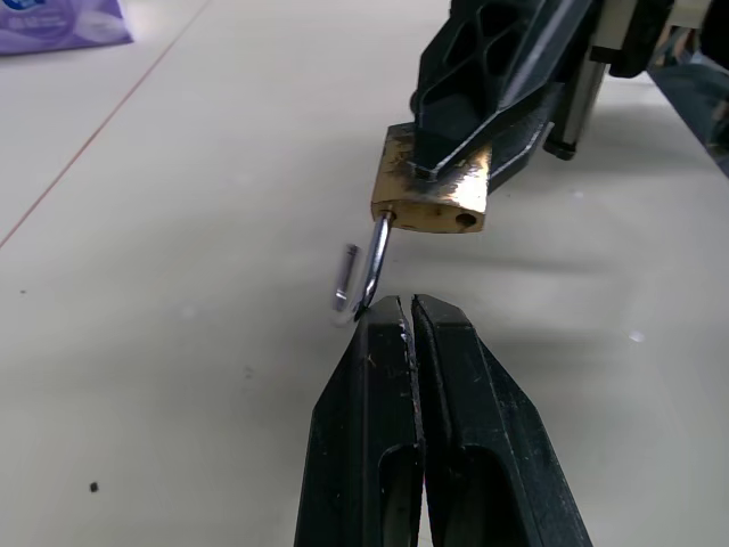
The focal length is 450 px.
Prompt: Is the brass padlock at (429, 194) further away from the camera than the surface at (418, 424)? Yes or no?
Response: yes

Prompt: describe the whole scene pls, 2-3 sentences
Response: Two black grippers meet over a pale tabletop, one reaching in from the upper right with a brass padlock and the other coming up from the bottom edge with its jaws together near the shackle. A thin red line runs across the table at the upper left, next to part of a purple package in the corner. There are a few small dark specks on the table.

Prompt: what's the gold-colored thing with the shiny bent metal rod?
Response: It's a padlock.

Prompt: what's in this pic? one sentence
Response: A black robot gripper holds a brass padlock with its shackle open over a white surface, while a second black gripper points up from the bottom of the frame.

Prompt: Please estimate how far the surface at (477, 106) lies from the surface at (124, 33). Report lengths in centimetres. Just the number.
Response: 38.3

